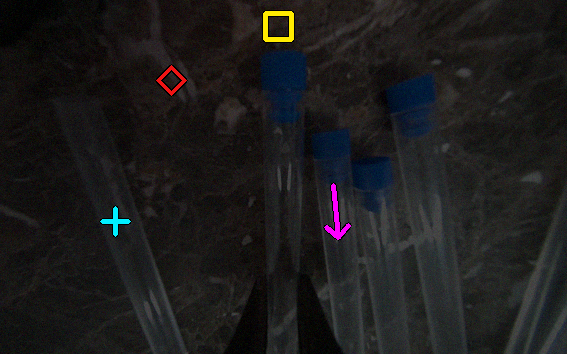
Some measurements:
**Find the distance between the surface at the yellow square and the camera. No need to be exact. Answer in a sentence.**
The camera sees the surface at the yellow square at a depth of 8 centimetres.

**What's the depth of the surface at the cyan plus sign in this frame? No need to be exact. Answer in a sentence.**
Relative to the camera, the surface at the cyan plus sign sits at a depth of 10 centimetres.

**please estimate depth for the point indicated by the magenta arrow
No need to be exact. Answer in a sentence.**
Relative to the camera, the point indicated by the magenta arrow sits at a depth of 10 centimetres.

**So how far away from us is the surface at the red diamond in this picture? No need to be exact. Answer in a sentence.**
In camera coordinates, the surface at the red diamond has a depth of 9 centimetres.

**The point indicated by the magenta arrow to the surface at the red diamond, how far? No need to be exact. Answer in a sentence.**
The vector from the point indicated by the magenta arrow to the surface at the red diamond has a length of 10 centimetres.

